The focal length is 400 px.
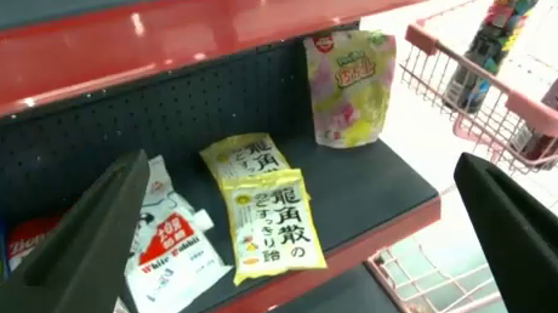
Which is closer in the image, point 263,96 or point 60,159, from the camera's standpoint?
point 60,159

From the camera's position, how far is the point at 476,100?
0.657 meters

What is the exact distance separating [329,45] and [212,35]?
0.452m

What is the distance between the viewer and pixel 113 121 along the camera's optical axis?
0.601m

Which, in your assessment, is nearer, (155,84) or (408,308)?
(155,84)

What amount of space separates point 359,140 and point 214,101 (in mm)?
271

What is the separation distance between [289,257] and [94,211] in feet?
1.551

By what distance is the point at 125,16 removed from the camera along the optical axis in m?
0.228

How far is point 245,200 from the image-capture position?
0.621 m

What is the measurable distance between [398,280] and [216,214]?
0.683 metres

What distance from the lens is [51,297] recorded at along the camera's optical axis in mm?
72

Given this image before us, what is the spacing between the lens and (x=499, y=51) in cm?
60.4

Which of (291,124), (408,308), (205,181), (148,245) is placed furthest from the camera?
(408,308)

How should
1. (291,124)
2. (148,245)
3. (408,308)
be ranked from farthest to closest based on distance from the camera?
(408,308) > (291,124) > (148,245)

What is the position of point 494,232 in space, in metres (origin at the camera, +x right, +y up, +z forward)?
(0.057, -0.020, 0.104)

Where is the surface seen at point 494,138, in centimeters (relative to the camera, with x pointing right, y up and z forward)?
(31.0, 2.5, 57.5)

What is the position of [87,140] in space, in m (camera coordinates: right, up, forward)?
(-0.288, 0.024, 0.597)

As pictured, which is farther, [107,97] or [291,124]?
[291,124]

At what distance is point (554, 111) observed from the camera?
19.38 inches

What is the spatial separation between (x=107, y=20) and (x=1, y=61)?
5.8cm

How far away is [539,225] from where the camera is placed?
9.7 cm

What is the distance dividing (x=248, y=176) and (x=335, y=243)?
0.595 feet

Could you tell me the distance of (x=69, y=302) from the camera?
0.242ft
